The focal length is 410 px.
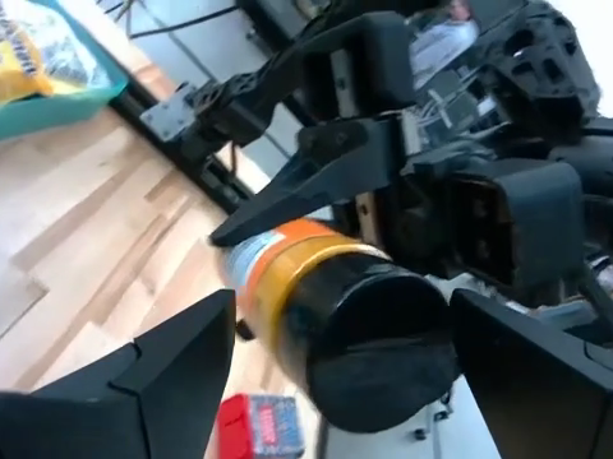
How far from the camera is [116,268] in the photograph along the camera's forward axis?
0.45 m

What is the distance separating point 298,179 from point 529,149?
140mm

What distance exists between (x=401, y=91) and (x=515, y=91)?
0.316ft

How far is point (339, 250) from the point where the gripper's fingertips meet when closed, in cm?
1.5

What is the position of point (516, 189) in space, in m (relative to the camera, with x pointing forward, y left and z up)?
(0.148, -0.076, 0.014)

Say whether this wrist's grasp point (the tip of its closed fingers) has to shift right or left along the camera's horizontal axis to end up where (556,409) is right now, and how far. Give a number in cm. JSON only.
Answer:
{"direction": "right", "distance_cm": 3.1}

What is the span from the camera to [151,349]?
7.1 centimetres

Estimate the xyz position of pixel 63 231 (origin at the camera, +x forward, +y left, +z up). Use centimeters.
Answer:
(42.4, 25.0, -0.2)

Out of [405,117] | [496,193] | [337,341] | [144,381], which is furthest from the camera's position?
[405,117]

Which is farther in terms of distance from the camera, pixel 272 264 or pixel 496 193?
pixel 496 193

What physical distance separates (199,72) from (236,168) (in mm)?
2315

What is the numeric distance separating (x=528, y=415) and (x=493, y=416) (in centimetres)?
1.3

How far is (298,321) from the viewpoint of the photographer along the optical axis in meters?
0.10

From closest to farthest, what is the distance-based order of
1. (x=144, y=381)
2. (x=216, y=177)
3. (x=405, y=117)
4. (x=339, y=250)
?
(x=144, y=381) → (x=339, y=250) → (x=405, y=117) → (x=216, y=177)

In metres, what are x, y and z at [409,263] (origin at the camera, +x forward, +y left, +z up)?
(0.197, -0.049, -0.016)

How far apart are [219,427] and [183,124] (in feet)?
1.43

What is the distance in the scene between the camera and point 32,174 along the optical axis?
433 mm

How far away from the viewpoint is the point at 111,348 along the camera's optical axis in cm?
39.5

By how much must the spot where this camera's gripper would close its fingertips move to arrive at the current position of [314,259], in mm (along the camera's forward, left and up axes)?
(0, 9, 12)

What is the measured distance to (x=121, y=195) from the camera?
508 millimetres

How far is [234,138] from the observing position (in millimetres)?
581

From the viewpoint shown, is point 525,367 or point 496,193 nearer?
point 525,367

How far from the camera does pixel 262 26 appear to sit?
3.070 feet

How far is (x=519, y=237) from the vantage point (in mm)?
149

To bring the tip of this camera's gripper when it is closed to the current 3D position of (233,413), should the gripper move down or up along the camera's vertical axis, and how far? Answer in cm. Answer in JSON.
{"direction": "down", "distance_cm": 17.0}

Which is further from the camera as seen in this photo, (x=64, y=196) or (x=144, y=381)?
(x=64, y=196)

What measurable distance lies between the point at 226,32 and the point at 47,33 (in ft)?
10.40
